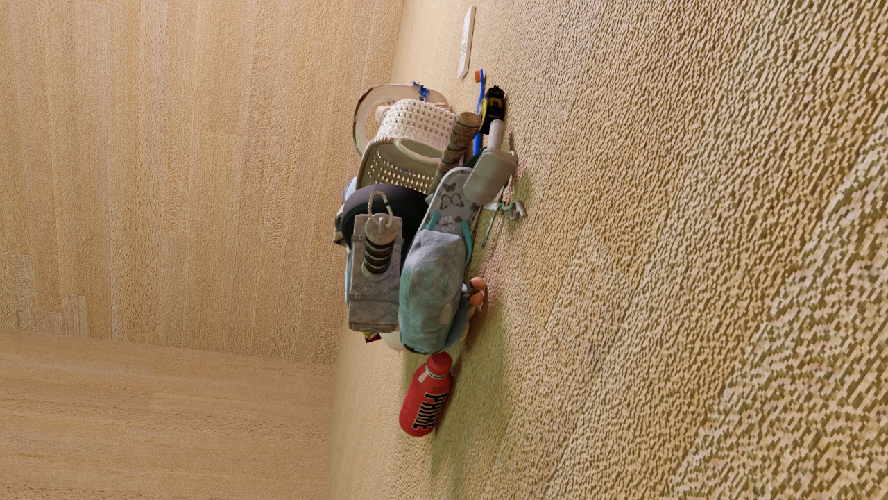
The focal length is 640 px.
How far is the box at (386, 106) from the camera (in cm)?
126.3
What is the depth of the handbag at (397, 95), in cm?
136.0
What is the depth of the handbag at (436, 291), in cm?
89.6
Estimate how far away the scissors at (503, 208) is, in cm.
84.0
